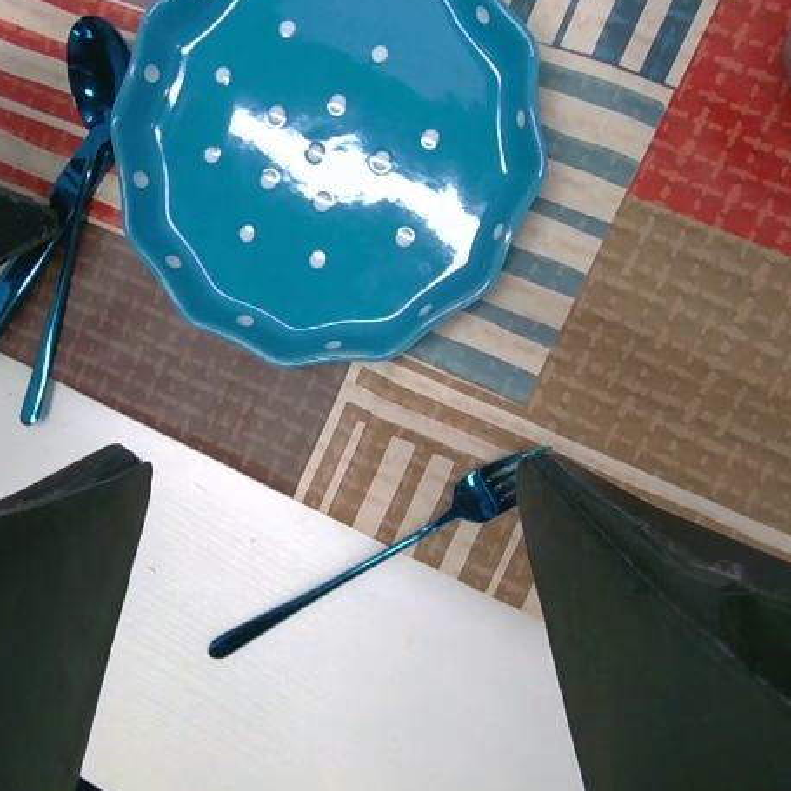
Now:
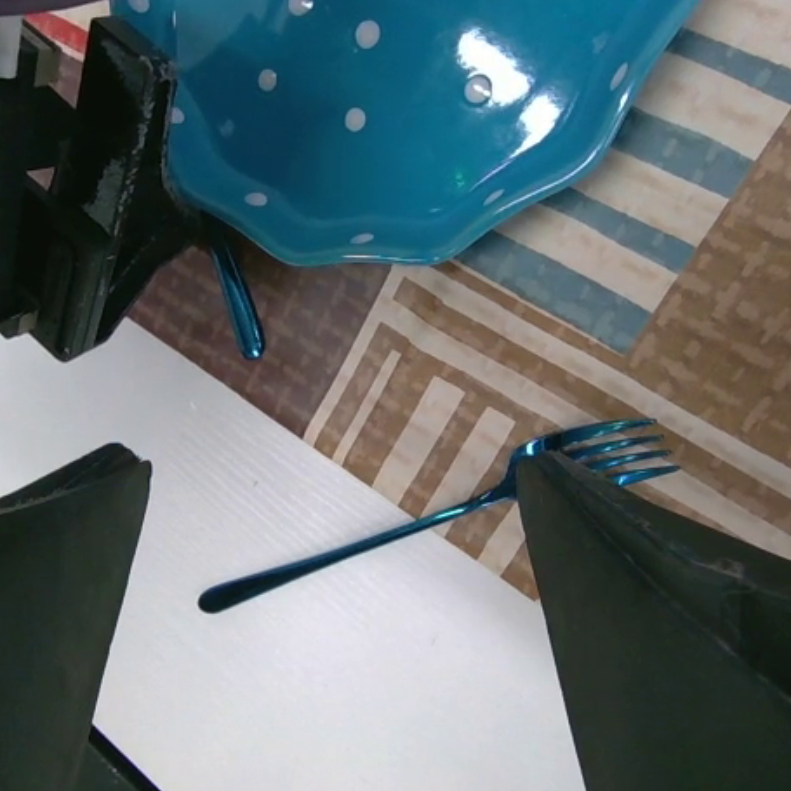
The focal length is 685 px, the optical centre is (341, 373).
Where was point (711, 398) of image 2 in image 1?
[582, 428]
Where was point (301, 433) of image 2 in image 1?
[291, 493]
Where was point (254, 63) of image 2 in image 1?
[236, 221]
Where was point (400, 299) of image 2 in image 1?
[360, 383]
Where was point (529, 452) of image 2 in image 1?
[470, 481]
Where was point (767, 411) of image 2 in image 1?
[617, 432]
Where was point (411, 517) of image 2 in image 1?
[385, 545]
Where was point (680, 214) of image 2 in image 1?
[546, 310]
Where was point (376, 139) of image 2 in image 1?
[335, 272]
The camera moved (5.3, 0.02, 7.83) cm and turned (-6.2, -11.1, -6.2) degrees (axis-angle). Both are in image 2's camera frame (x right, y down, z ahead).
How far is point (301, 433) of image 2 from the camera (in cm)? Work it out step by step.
In image 1: (291, 493)
Lens distortion: small
With the camera's turn undone = (291, 493) rotated by (6.2, 11.1, 6.2) degrees = (415, 419)
Shift in x = 415 - 301 = 114 px
Pixels from centre = 415 - 341 = 74 px
Depth = (focal length * move right - pixels from centre * move ahead) / shift = (685 * 5.3 - 74 * 7.83) / 114 = (3630.5 - 579.42) / 114 = 3051.08 / 114 = 26.8 cm
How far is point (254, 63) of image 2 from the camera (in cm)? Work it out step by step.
In image 1: (236, 221)
Lens distortion: small
With the camera's turn undone = (236, 221) rotated by (6.2, 11.1, 6.2) degrees = (390, 139)
Shift in x = 390 - 254 = 136 px
Pixels from centre = 390 - 341 = 49 px
Depth = (focal length * move right - pixels from centre * move ahead) / shift = (685 * 5.3 - 49 * 7.83) / 136 = (3630.5 - 383.67) / 136 = 3246.83 / 136 = 23.9 cm
